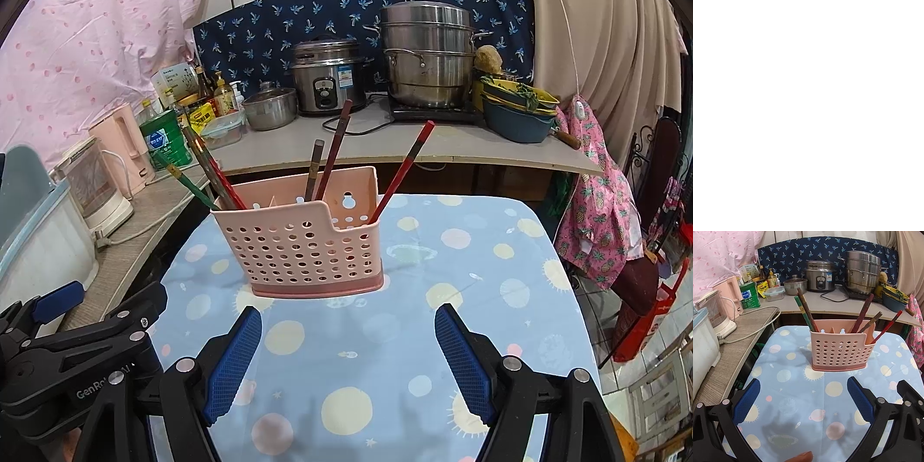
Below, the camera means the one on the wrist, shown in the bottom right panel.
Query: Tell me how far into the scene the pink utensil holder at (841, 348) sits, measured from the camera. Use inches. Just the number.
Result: 10.5
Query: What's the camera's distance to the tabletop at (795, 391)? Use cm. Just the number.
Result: 29.2
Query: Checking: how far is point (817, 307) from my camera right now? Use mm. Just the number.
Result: 585
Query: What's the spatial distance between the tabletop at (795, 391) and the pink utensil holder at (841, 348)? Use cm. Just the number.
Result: 17.3
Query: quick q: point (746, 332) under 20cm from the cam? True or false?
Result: false
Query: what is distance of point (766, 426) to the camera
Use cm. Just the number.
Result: 21.4
